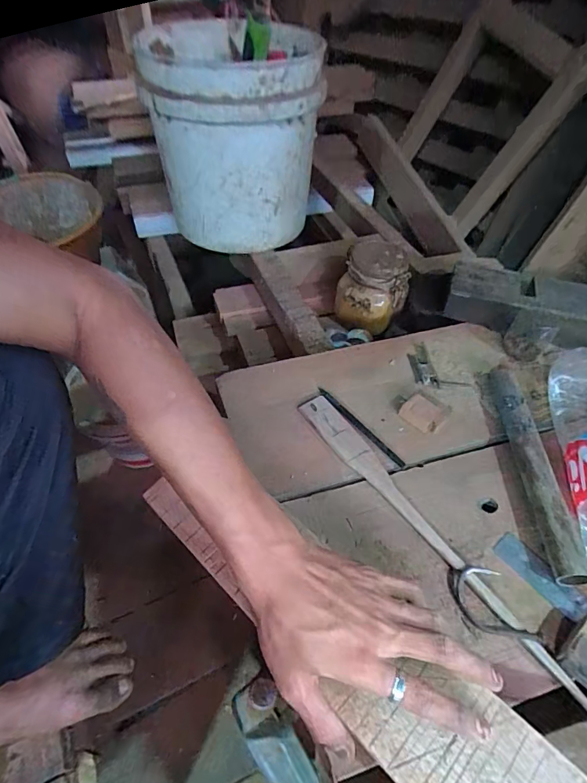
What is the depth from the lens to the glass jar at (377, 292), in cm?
72.1
